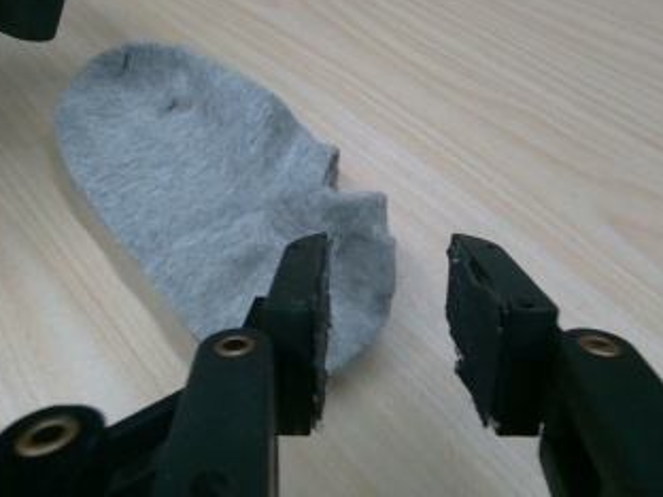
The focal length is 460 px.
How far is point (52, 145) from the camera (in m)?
0.200
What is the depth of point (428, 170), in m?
0.195
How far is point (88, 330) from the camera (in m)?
0.157
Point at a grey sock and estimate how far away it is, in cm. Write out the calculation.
Pixel: (202, 173)
Edges: (153, 281), (300, 128)
Apparent size = √((300 - 153)² + (281 - 128)²) = 212 px
Actual size ≈ 7.6 cm
Depth = focal length · actual size / apparent size = 460 · 7.6 / 212 = 16.5 cm
